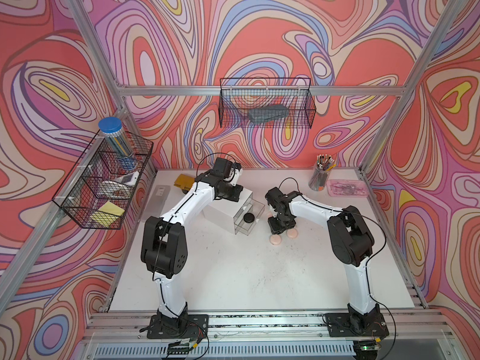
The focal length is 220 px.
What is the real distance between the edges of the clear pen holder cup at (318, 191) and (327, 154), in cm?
19.1
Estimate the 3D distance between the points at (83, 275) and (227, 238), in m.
0.522
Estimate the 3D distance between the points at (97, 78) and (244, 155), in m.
0.700
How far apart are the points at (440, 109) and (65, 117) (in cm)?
123.2
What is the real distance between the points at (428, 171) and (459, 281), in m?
0.377
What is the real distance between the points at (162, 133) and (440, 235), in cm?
122.5
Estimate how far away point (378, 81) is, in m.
0.914
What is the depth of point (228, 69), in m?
0.873
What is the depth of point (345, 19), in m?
0.757
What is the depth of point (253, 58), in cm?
84.6
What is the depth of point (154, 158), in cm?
120.1
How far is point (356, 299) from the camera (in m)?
0.638
